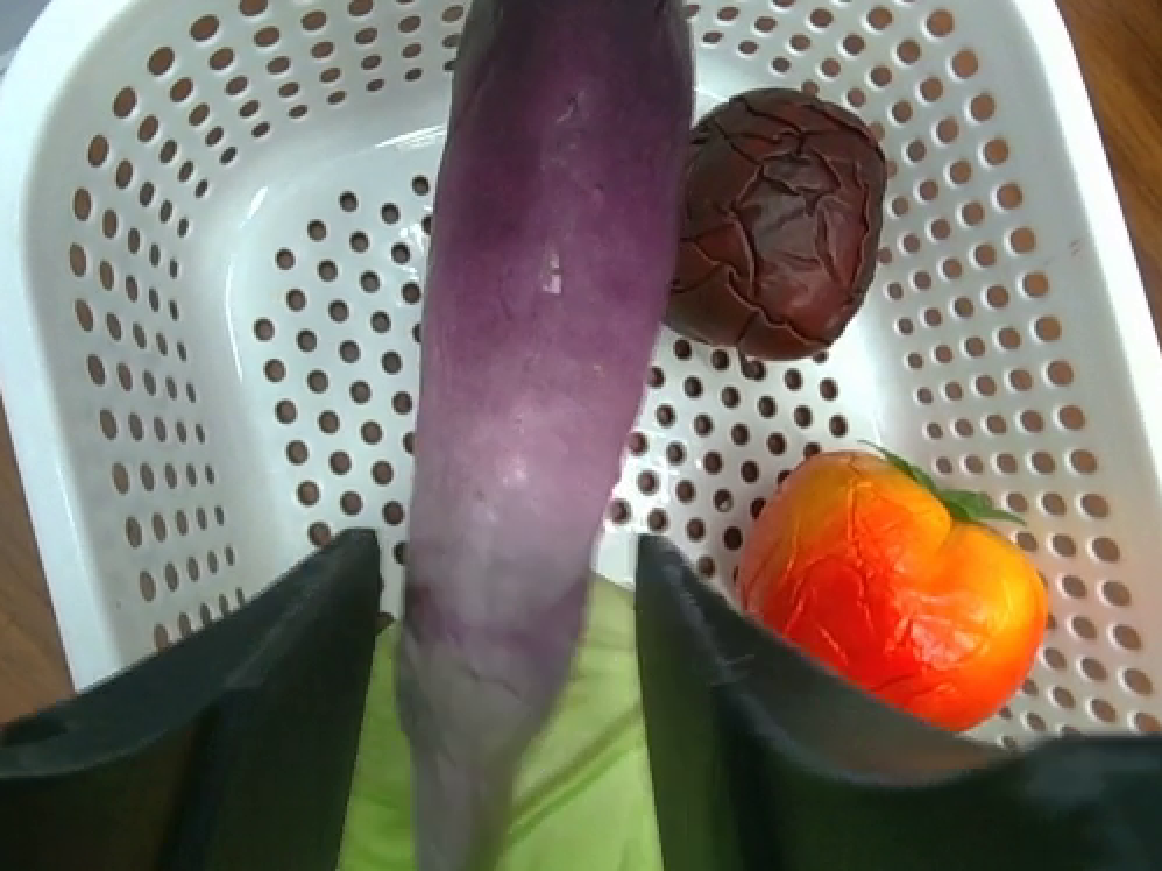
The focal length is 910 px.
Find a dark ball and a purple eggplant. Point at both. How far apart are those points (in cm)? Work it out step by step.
Dark ball: pixel (781, 224), depth ~ 21.7 cm
Purple eggplant: pixel (553, 306), depth ~ 13.0 cm
Difference across the image ~ 6.2 cm
Depth difference = 21.7 - 13.0 = 8.7 cm
Distance = sqrt(difference across the image**2 + depth difference**2) = sqrt(6.2**2 + 8.7**2) = 10.7 cm
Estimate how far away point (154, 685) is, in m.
0.083
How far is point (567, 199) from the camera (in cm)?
12.9
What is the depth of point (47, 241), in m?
0.177
